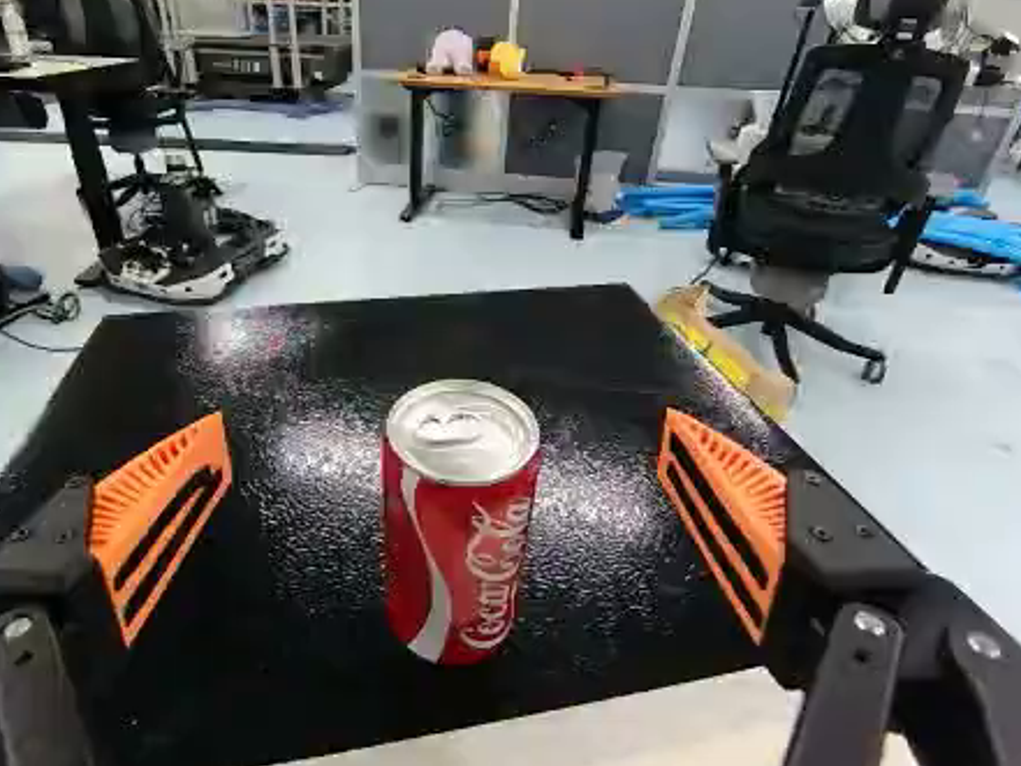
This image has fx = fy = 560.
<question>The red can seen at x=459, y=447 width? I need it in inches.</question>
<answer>2.0 inches</answer>
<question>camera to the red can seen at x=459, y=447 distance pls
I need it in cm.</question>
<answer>18.7 centimeters</answer>
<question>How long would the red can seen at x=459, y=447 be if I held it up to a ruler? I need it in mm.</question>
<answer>111 millimeters</answer>
